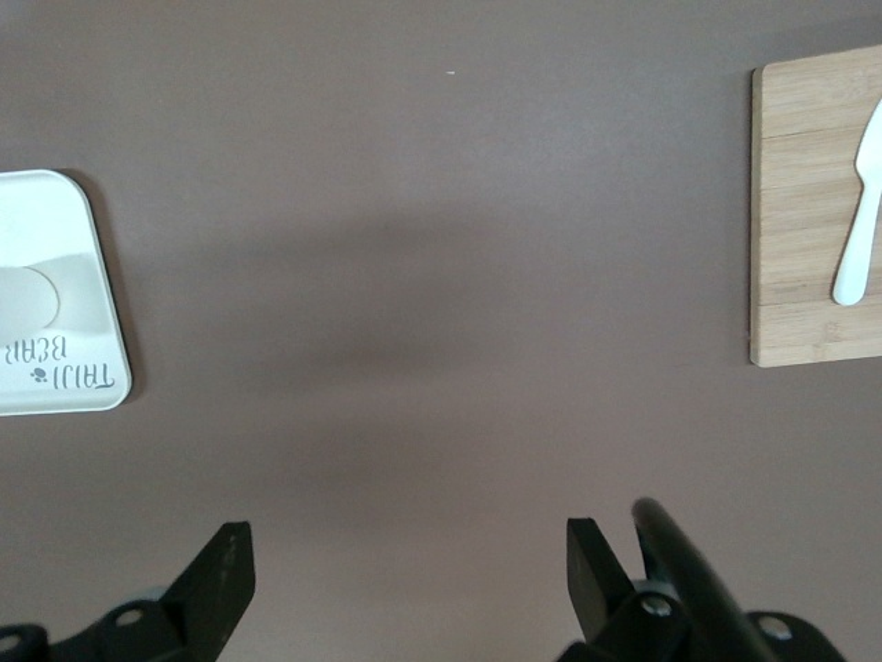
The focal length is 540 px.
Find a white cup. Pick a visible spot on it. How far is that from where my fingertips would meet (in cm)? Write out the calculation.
Where the fingertips would meet: pixel (409, 527), depth: about 16.4 cm
White cup: pixel (29, 297), depth: about 48.2 cm
Forward = object depth - fingertip depth = 48.2 - 16.4 = 31.8 cm
Right of the fingertips: about -36.7 cm
Down from the fingertips: about -9.3 cm
Total distance = sqrt(forward^2 + right^2 + down^2) = sqrt(31.8^2 + (-36.7)^2 + (-9.3)^2) = 49.4 cm
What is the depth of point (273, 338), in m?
0.486
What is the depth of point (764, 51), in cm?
40.0
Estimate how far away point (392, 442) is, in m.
0.505
